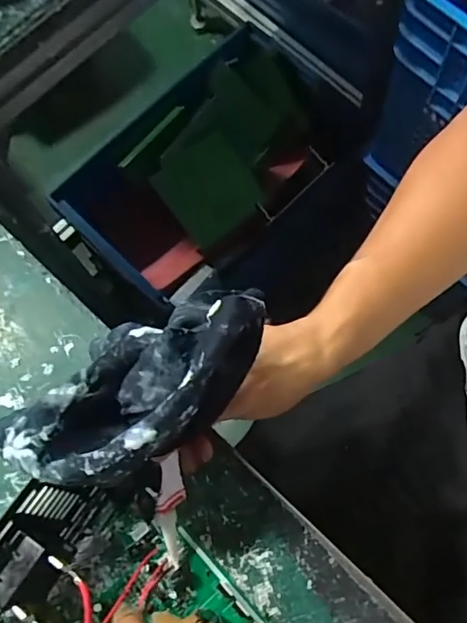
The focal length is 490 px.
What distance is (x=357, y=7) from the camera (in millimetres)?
1293

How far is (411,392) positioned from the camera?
459 millimetres

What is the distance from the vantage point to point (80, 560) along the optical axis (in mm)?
288

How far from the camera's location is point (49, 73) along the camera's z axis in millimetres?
498

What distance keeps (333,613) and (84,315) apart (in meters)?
0.25

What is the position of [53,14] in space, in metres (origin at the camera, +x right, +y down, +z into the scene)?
(-0.137, -0.222, 0.459)

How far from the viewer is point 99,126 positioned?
4.503 ft

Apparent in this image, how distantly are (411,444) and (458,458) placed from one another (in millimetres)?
44

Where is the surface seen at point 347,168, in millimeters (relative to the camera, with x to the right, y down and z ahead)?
(226, -251, 994)

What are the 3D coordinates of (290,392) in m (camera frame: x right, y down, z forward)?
(0.035, 0.052, 0.284)

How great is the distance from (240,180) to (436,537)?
75.2 cm

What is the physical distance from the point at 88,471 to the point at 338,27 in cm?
112.3

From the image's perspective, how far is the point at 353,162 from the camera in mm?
995

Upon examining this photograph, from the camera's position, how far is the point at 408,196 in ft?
1.22

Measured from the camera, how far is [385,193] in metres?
0.89

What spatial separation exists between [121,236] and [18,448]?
83.2cm

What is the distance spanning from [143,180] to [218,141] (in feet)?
0.52

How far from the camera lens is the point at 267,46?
3.490 feet
